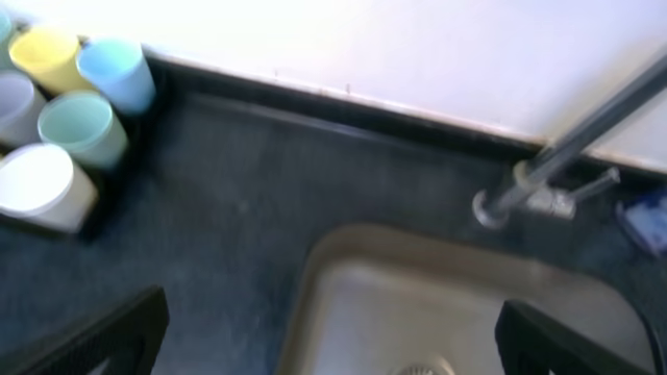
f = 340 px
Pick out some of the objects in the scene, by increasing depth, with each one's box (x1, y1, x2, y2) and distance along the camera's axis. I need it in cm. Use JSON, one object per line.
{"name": "white cup", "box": [0, 144, 98, 233], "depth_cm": 33.7}
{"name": "metal faucet", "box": [472, 55, 667, 228], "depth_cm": 36.8}
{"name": "green cup", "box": [38, 91, 127, 170], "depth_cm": 39.7}
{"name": "metal sink", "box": [277, 224, 654, 375], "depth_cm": 40.0}
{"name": "black tray", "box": [0, 61, 171, 242], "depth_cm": 40.3}
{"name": "yellow cup", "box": [9, 26, 94, 94], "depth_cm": 42.4}
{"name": "blue cup", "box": [77, 39, 155, 116], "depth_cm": 43.4}

